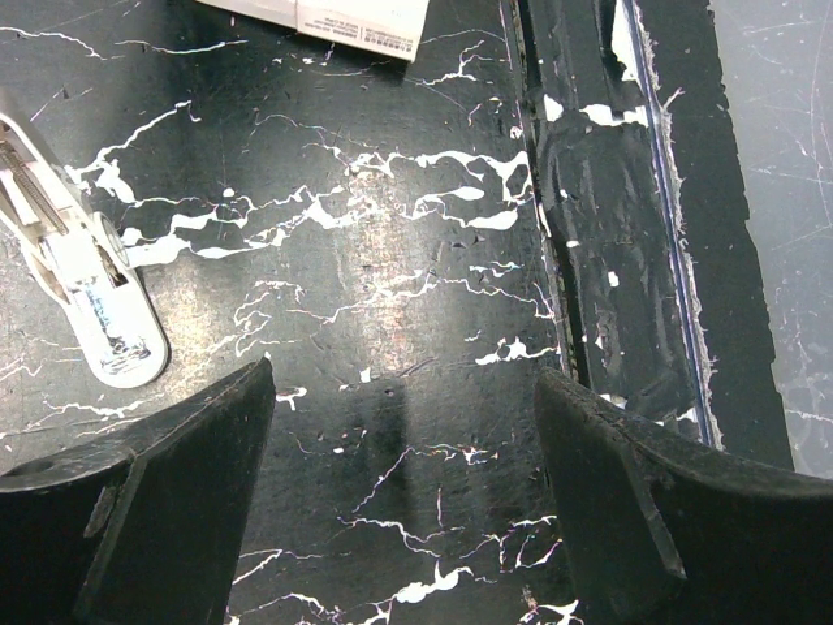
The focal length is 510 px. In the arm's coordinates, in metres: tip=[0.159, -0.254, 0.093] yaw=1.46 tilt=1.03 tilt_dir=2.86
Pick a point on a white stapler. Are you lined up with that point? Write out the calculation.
White stapler: at (70, 244)
Spot straight below the gripper: (355, 381)
Gap right in the image ~ -0.109 m
Gap up in the image ~ 0.049 m
Image right, in the arm's axes = (cos(yaw), sin(yaw)) = (cos(1.46), sin(1.46)) = (0.111, 0.994)
Image up, in the arm's axes = (-sin(yaw), cos(yaw)) = (-0.994, 0.111)
Move = gap right * image right + gap up * image up = -0.109 * (0.111, 0.994) + 0.049 * (-0.994, 0.111) = (-0.061, -0.103) m
Target = tip + move = (0.159, -0.254) + (-0.061, -0.103) = (0.098, -0.357) m
Length of the move = sqrt((-0.061)**2 + (-0.103)**2) = 0.120 m
Lined up (within 0.02 m)? 0.120 >= 0.02, so no
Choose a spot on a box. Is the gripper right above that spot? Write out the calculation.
Box: at (385, 26)
Spot straight below the gripper: (355, 381)
Gap right in the image ~ 0.007 m
Gap up in the image ~ 0.155 m
Image right, in the arm's axes = (cos(yaw), sin(yaw)) = (cos(1.46), sin(1.46)) = (0.111, 0.994)
Image up, in the arm's axes = (-sin(yaw), cos(yaw)) = (-0.994, 0.111)
Move = gap right * image right + gap up * image up = 0.007 * (0.111, 0.994) + 0.155 * (-0.994, 0.111) = (-0.153, 0.024) m
Target = tip + move = (0.159, -0.254) + (-0.153, 0.024) = (0.006, -0.230) m
Length of the move = sqrt((-0.153)**2 + 0.024**2) = 0.155 m
Lined up (within 0.02 m)? 0.155 >= 0.02, so no
